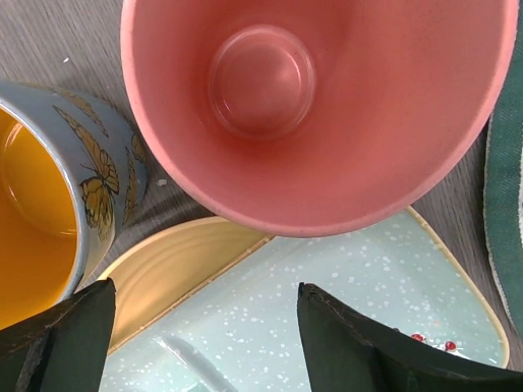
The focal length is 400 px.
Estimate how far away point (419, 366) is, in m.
0.071
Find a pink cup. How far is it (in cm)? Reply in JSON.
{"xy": [306, 117], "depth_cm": 21.0}
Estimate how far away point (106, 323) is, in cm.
14.0
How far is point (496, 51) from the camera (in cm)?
8.8
